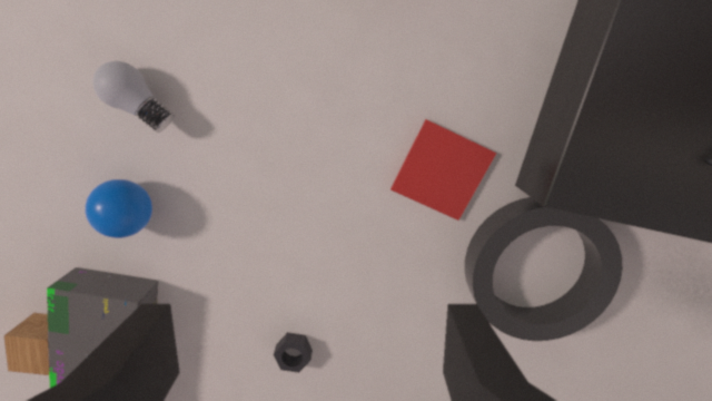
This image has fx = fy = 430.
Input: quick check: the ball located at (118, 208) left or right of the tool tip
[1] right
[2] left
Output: [2]
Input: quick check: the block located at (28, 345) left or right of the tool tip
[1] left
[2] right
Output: [1]
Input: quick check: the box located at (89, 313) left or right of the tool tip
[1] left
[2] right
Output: [1]
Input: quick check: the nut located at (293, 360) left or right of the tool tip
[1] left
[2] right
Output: [1]
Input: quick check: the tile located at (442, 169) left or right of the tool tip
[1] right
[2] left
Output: [1]
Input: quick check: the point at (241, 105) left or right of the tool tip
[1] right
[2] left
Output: [2]
